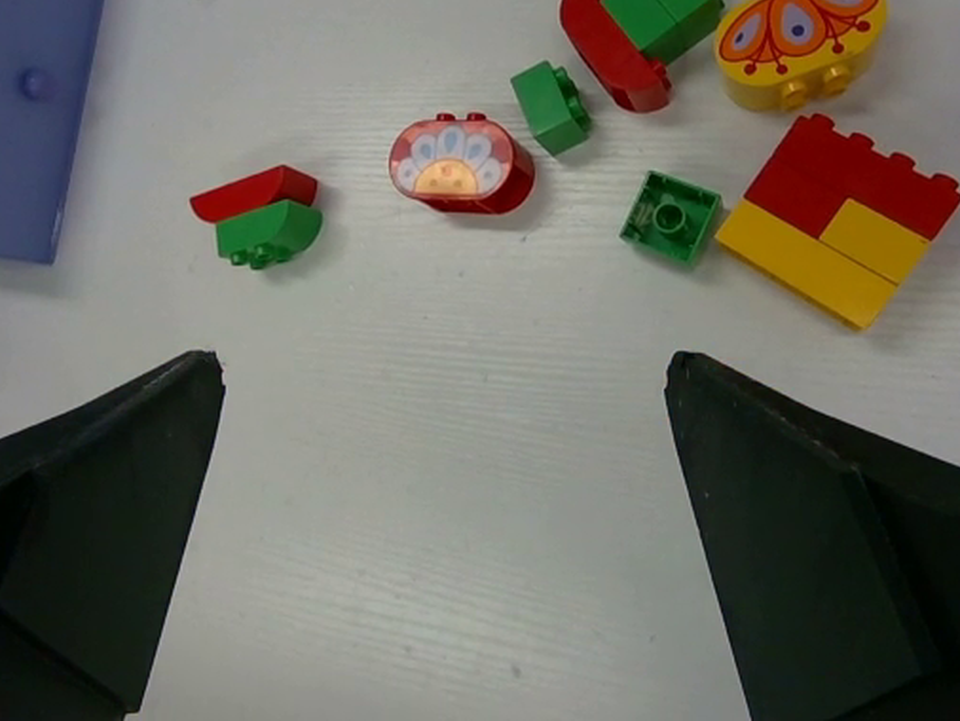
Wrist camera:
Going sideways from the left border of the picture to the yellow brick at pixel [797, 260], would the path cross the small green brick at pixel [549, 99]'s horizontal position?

yes

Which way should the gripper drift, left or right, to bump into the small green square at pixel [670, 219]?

right

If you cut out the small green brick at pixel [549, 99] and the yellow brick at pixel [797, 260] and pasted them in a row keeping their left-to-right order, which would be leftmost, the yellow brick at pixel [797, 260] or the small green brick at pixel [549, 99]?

the small green brick

